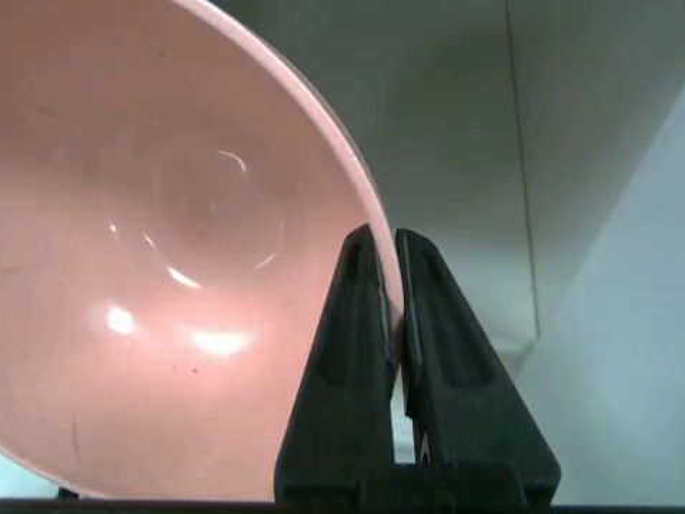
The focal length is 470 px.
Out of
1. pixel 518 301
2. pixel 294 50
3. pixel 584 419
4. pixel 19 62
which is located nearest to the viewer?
pixel 19 62

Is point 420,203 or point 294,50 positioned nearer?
point 420,203

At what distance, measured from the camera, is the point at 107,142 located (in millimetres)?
148

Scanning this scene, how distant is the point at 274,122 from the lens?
13.0 centimetres

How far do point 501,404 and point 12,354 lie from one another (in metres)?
0.15

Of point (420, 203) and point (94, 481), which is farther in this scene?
point (420, 203)

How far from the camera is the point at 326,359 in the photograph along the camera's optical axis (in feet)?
0.28

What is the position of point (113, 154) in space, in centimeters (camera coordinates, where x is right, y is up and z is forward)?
(-7.4, 3.3, 15.1)

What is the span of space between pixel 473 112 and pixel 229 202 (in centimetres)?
36.8

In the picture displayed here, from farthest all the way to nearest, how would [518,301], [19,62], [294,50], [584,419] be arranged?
[294,50] → [518,301] → [584,419] → [19,62]

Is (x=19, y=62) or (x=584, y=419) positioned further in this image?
(x=584, y=419)

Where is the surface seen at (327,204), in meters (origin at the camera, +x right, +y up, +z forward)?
(-0.004, 0.015, 0.136)

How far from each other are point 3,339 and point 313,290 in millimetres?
100

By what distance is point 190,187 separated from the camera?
0.16 metres

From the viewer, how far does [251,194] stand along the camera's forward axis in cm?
15.2

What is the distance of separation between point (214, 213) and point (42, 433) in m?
0.09

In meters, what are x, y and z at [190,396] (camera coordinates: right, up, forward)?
(-0.053, -0.048, 0.162)

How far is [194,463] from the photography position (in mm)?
150

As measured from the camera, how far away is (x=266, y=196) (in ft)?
0.49

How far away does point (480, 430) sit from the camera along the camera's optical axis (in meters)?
0.07

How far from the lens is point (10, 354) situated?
0.15m

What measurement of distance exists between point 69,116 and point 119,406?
0.310 feet

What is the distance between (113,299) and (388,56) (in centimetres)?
46.1
